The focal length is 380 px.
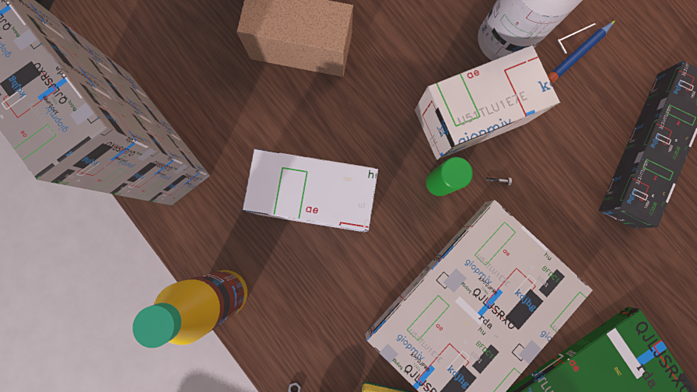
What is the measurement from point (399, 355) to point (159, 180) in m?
0.309

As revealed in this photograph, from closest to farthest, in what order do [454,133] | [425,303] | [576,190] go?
[454,133] → [425,303] → [576,190]

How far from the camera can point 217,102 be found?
47.0cm

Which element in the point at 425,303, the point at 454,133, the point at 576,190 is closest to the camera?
the point at 454,133

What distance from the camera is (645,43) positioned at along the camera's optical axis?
0.487 m

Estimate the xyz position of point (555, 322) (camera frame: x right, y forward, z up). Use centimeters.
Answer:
(22.7, 41.9, -13.9)

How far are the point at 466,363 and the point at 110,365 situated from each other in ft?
3.915

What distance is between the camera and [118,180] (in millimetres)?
325

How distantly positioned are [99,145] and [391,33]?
1.176 ft

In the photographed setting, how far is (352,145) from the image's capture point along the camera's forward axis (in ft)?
1.531

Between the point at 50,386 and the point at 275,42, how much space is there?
133.9cm

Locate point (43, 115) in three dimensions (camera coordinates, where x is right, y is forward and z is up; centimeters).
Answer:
(-20.6, 25.8, 5.4)

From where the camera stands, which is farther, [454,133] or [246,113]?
[246,113]

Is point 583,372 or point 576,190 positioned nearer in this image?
point 583,372

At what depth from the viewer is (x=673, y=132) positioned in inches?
17.15

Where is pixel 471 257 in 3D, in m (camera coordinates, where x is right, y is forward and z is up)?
(0.137, 0.425, -0.069)

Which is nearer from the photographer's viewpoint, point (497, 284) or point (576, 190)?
point (497, 284)

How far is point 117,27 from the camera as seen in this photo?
479 mm

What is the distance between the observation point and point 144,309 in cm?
27.9

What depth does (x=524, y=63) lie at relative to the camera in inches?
15.83

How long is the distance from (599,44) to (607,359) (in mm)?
382

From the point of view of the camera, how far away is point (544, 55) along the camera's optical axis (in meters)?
0.483

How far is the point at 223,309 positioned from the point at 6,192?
131.4 cm
